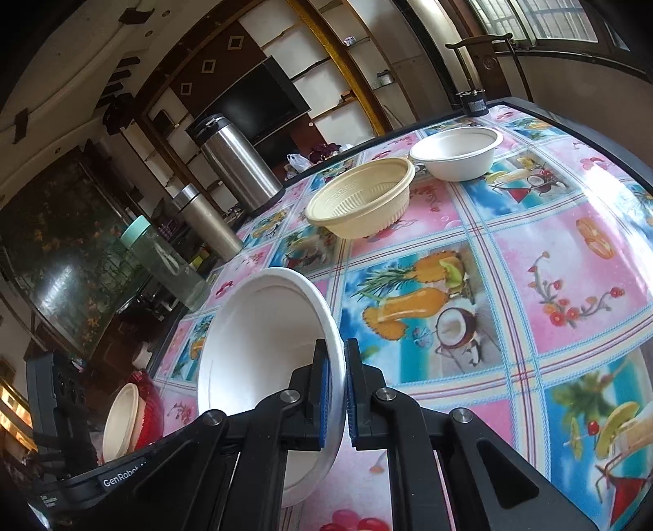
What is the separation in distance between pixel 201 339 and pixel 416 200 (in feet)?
1.182

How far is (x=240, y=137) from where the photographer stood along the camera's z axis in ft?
1.776

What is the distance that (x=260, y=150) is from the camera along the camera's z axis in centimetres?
229.2

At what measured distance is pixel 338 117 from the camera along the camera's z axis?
2.017 m

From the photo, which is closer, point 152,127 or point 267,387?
point 267,387

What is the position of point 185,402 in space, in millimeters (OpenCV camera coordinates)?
(-190, 155, 254)

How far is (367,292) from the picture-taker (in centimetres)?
22.7

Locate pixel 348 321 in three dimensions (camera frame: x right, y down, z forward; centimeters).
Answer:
(1.3, 3.5, 21.5)

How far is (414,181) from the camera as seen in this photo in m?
0.324

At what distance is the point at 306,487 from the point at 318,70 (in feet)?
8.338

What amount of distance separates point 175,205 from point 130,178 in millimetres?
3597

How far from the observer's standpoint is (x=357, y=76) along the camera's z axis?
1632 mm

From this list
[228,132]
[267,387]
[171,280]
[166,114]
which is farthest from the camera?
[166,114]

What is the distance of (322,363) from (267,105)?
2.486 metres

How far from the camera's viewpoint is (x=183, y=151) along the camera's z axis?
2.299 m

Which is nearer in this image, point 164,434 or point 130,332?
point 164,434

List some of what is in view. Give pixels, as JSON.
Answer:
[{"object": "cream ribbed bowl", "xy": [359, 204]}, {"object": "clear jar", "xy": [167, 266]}]

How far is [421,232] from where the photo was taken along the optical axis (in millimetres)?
243
